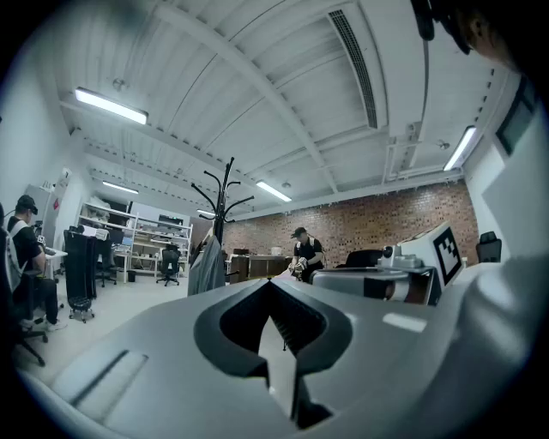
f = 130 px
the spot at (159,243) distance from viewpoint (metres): 3.46
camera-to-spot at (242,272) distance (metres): 2.23
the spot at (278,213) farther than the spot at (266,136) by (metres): 2.40
